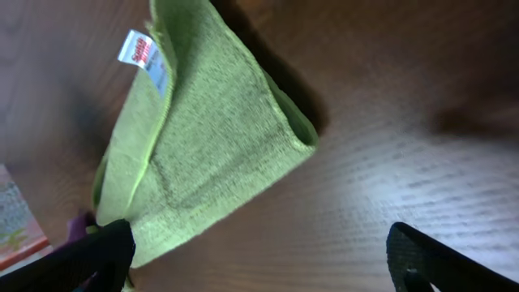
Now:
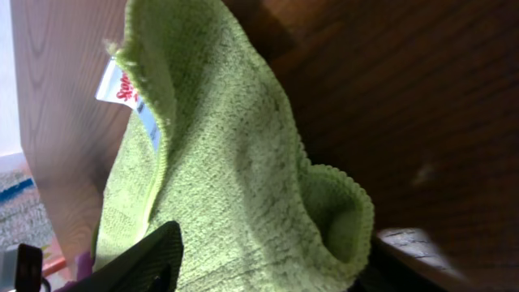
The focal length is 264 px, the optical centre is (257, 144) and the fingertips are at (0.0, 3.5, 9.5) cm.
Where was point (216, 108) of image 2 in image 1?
[202, 66]
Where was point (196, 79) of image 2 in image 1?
[187, 46]
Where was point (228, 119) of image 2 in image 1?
[211, 73]
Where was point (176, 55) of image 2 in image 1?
[173, 30]
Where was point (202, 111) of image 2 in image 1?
[191, 69]
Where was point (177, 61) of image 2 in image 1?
[173, 34]
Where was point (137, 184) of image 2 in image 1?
[144, 125]
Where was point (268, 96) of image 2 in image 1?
[240, 55]
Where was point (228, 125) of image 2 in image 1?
[211, 77]
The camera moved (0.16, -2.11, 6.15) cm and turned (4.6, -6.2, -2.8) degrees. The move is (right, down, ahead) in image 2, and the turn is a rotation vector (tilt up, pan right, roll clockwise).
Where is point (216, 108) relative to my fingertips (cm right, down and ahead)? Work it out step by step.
In image 1: (202, 66)
Lens distortion: small
With the camera's turn undone = (202, 66) rotated by (-4.6, 6.2, 2.8) degrees = (235, 88)
Shift in y = 88 - 108 = -20 px
Pixels from centre = 88 - 144 = -56 px
Depth = (focal length * move down - pixels from centre * move ahead) / shift = (264 * (-2.11) - (-56) * 6.15) / (-20) = (-557.04 - (-344.4)) / (-20) = -212.64 / (-20) = 10.6 cm
Right of the camera = (x - centre x) * depth / focal length = (216 - 257) * 10.6 / 264 = -1.6 cm
Down from the camera = (y - centre y) * depth / focal length = (108 - 144) * 10.6 / 264 = -1.4 cm
From the fingertips = (right, down, depth) - fingertips = (-1.6, -1.4, 10.6) - (0.0, 3.5, 9.5) = (-1.6, -4.9, 1.1) cm
Is that point where the fingertips would close? no
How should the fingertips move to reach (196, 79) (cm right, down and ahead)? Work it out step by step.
In image 1: (187, 46)
Lens distortion: small
With the camera's turn undone = (187, 46) rotated by (-4.6, 6.2, 2.8) degrees = (222, 69)
Shift in x = 222 - 196 = 26 px
Pixels from centre = 222 - 257 = -35 px
Depth = (focal length * move right - pixels from centre * move ahead) / shift = (264 * 0.16 - (-35) * 6.15) / 26 = (42.24 - (-215.25)) / 26 = 257.49 / 26 = 9.9 cm
Right of the camera = (x - centre x) * depth / focal length = (196 - 257) * 9.9 / 264 = -2.3 cm
Down from the camera = (y - centre y) * depth / focal length = (79 - 144) * 9.9 / 264 = -2.4 cm
From the fingertips = (right, down, depth) - fingertips = (-2.3, -2.4, 9.9) - (0.0, 3.5, 9.5) = (-2.3, -5.9, 0.4) cm
Is that point where the fingertips would close? no
